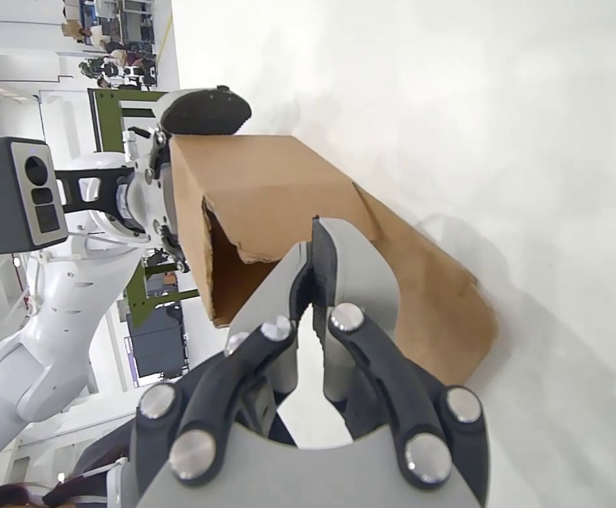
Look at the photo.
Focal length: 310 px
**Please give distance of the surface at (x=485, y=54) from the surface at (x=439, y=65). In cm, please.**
1.8

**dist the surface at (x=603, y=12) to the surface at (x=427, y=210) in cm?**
7.6

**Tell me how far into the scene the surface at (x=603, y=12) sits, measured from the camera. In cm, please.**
5.9

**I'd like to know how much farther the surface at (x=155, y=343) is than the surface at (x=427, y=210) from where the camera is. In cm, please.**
429.8

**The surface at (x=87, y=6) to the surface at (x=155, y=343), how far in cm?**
490.0

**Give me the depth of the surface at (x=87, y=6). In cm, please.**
417.1

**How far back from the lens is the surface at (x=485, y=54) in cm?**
8.7

